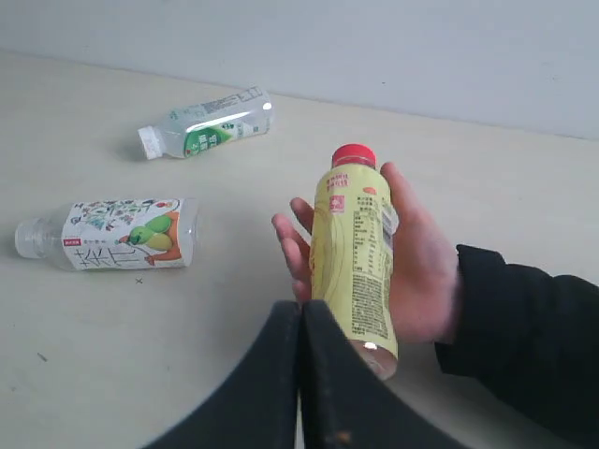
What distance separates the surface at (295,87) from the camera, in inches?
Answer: 27.5 inches
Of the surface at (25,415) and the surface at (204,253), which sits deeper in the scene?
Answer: The surface at (204,253)
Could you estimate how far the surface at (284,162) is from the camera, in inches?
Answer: 23.6 inches
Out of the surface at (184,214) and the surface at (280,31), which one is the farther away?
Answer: The surface at (280,31)
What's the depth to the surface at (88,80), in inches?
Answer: 29.8 inches
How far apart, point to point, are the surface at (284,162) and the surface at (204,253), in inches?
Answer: 6.7 inches
